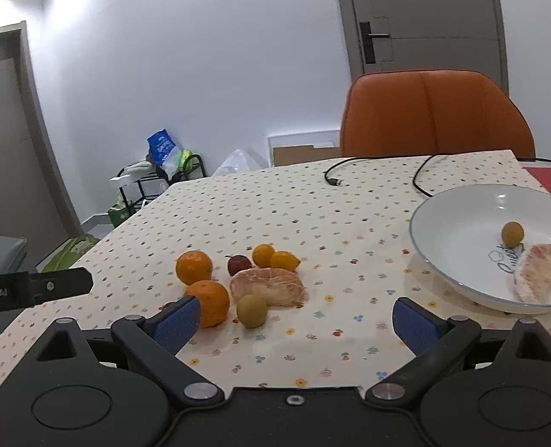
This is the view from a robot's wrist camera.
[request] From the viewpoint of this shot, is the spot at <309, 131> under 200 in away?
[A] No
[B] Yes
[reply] [B] Yes
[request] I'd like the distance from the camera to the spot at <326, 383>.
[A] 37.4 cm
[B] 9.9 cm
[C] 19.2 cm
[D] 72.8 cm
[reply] [C] 19.2 cm
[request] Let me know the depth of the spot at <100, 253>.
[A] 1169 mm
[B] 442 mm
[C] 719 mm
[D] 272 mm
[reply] [B] 442 mm
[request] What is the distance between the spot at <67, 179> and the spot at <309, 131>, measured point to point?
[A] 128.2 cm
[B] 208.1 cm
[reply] [B] 208.1 cm
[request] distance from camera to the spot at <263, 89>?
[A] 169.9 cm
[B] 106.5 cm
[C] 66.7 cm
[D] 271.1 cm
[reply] [A] 169.9 cm
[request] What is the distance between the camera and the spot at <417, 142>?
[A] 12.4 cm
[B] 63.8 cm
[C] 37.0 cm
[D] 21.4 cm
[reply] [B] 63.8 cm
